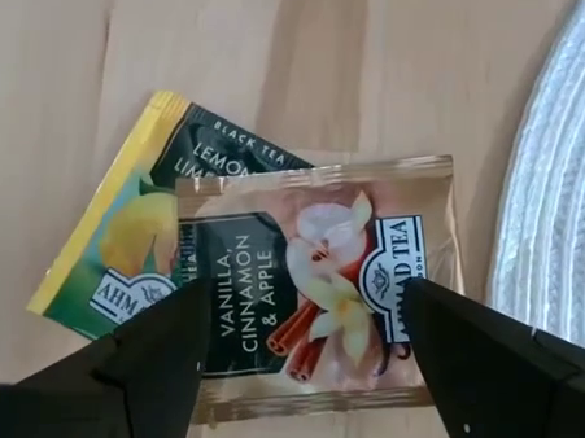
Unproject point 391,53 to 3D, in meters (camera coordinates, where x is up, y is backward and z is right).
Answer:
(0.053, -0.135, 0.031)

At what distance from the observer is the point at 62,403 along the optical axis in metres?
0.042

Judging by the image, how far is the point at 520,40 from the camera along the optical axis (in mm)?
134

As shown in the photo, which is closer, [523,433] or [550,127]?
[523,433]

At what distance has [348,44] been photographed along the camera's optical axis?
5.33 inches

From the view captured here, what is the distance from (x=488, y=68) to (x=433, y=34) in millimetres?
20

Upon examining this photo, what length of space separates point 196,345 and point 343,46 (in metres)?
0.102

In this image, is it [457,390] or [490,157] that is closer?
[457,390]

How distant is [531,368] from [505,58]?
0.349 ft

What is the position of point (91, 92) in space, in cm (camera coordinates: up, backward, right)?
(4.2, -13.7, -6.7)

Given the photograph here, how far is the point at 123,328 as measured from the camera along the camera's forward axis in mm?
73

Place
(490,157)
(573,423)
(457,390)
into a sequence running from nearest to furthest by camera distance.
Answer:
(573,423)
(457,390)
(490,157)

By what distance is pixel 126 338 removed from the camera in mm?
69

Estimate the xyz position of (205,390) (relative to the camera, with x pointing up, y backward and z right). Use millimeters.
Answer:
(-45, -109, -23)

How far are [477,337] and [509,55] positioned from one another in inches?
3.94

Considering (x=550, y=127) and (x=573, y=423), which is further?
(x=550, y=127)

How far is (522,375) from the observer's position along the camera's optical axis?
0.214 feet

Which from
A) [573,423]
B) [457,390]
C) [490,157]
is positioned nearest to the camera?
[573,423]

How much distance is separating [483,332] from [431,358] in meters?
0.021

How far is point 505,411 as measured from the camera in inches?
2.72

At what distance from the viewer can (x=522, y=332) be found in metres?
0.074

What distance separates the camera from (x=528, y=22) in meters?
0.135
